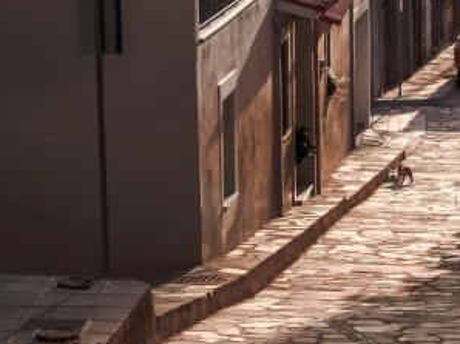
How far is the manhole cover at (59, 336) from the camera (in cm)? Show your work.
Opposite edges: (34, 335), (79, 335)
True span ≈ 30.8 cm
Span in pixels = 79 - 34 = 45 px
Focal length ≈ 1660 px
Depth = focal length * true span / span in pixels = 1660 * 30.8 / 45 = 1136.2 cm
